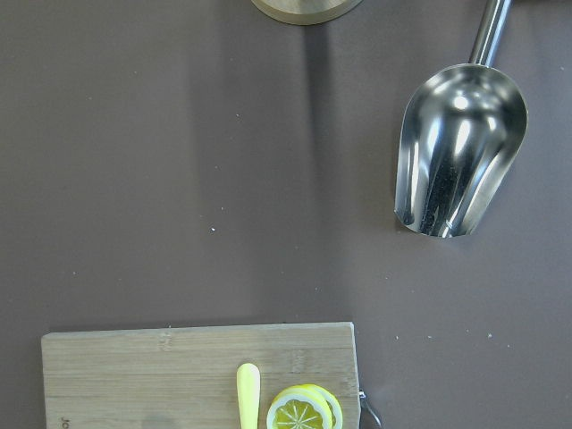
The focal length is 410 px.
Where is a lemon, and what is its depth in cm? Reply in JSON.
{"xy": [298, 407], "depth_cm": 37.1}
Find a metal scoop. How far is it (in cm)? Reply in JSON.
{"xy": [463, 130], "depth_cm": 35.2}
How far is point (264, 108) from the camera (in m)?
0.414
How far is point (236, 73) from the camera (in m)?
0.421
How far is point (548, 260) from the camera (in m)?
0.361
